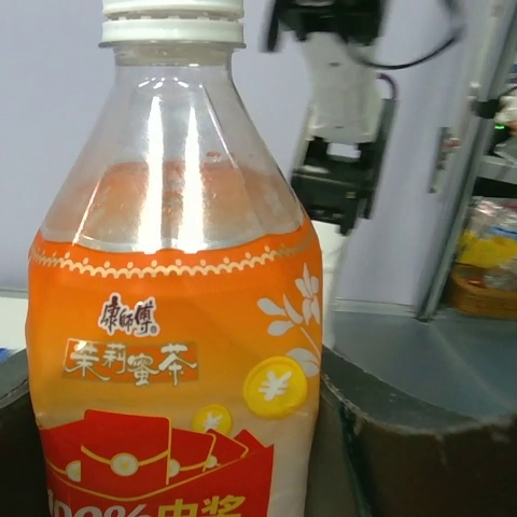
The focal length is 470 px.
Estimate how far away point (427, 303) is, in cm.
87.5
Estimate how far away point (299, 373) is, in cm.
9.0
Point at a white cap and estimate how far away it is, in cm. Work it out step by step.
Pixel: (133, 27)
Endpoints: (105, 22), (239, 22)
Size in the image = 239 − 105 = 134 px
Real size ≈ 2.7 cm
Distance from the camera = focal length × real size ÷ size in the image = 470 × 2.7 ÷ 134 = 9.5 cm
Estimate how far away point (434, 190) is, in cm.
81.8
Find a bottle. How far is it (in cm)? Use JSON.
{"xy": [175, 315], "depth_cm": 8.1}
